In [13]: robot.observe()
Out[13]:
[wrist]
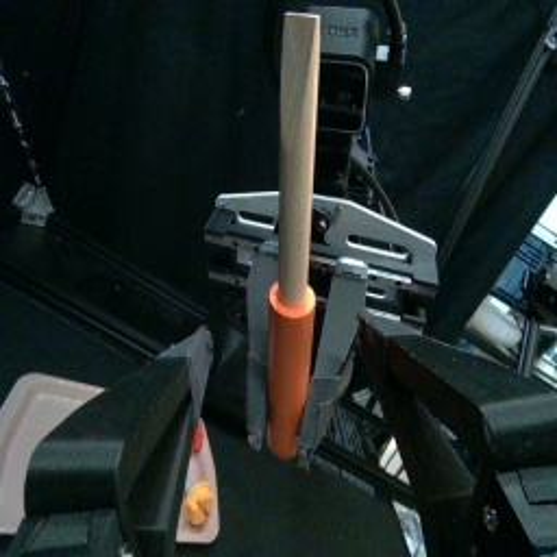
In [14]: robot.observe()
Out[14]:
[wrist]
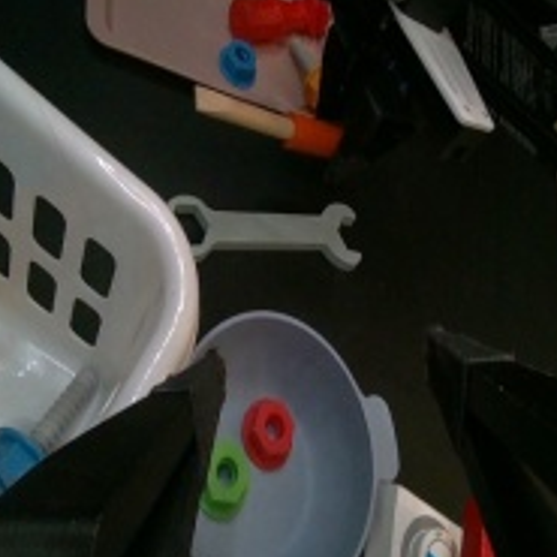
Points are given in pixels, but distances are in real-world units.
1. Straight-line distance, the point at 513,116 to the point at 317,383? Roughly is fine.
approximately 45 cm
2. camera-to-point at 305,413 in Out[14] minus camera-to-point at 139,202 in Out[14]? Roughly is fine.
approximately 12 cm
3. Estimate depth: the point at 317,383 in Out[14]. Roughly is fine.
approximately 32 cm
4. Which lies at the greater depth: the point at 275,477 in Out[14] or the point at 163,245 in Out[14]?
the point at 275,477 in Out[14]
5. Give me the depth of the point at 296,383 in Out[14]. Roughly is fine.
approximately 32 cm
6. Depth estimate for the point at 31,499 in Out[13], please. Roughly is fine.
approximately 7 cm
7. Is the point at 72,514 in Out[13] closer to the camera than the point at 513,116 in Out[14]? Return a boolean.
true
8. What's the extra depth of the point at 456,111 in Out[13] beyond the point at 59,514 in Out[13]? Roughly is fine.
approximately 65 cm
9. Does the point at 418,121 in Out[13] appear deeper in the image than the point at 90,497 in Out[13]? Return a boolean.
true
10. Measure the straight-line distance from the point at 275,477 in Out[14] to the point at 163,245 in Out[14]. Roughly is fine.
approximately 16 cm
